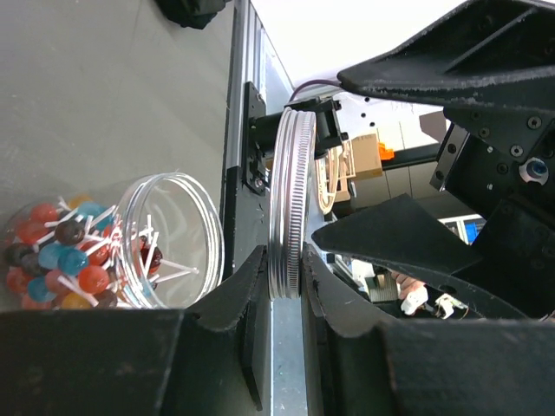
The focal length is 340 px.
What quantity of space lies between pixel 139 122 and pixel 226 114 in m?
0.202

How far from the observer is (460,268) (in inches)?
7.26

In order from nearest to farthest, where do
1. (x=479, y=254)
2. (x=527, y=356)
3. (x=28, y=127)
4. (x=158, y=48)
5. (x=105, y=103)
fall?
1. (x=527, y=356)
2. (x=479, y=254)
3. (x=28, y=127)
4. (x=105, y=103)
5. (x=158, y=48)

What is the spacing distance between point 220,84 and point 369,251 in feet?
1.304

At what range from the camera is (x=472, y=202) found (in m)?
0.203

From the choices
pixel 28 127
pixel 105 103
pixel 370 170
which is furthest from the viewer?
pixel 370 170

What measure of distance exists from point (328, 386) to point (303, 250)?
76 mm

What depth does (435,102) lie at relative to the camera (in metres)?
0.122

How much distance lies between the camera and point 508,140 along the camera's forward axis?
160 millimetres

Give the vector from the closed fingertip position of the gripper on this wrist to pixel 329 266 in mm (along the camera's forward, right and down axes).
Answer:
(799, 131, 143)

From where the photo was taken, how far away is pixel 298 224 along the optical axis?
0.118 metres

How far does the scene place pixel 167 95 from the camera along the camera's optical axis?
1.210 feet

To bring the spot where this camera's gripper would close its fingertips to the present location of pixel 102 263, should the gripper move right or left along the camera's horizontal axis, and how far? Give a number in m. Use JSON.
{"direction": "left", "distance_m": 0.099}

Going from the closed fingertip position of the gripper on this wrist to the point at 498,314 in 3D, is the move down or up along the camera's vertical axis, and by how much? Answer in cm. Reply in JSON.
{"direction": "down", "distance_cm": 3.6}

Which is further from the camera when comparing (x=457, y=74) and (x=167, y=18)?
(x=167, y=18)

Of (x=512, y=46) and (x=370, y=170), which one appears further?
(x=370, y=170)

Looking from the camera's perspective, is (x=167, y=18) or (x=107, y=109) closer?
(x=107, y=109)

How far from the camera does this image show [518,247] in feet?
0.569

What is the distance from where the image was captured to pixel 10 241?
194 mm

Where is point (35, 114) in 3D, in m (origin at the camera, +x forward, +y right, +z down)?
(0.222, -0.164, -0.062)

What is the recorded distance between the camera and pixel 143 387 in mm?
30

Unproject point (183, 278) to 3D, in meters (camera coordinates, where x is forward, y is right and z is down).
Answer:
(0.343, -0.100, 0.071)

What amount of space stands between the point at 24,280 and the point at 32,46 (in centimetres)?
15.9

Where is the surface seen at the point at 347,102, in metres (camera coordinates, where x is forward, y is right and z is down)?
(0.485, 0.094, -0.152)

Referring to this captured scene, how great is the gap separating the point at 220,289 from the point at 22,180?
0.188m

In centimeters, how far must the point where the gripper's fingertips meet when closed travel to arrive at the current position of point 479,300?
11.4

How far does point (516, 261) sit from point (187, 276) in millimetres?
286
